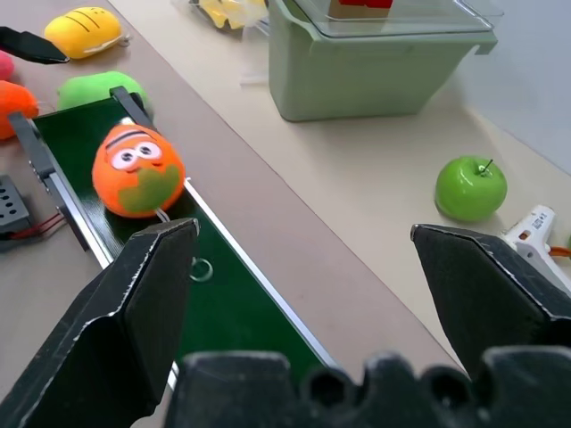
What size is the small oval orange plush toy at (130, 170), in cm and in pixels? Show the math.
True size ≈ 7.1 cm
Edges: (96, 153), (179, 194)
Size in pixels = √((179 - 96)² + (194 - 153)²) = 93 px
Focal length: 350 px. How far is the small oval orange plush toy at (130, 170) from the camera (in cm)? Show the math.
Depth = focal length · true size / size in pixels = 350 · 7.1 / 93 = 26.7 cm
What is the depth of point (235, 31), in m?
0.614
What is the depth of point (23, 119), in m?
0.321
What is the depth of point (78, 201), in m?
0.279
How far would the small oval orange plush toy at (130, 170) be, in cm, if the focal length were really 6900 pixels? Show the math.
Depth = focal length · true size / size in pixels = 6900 · 7.1 / 93 = 526.8 cm
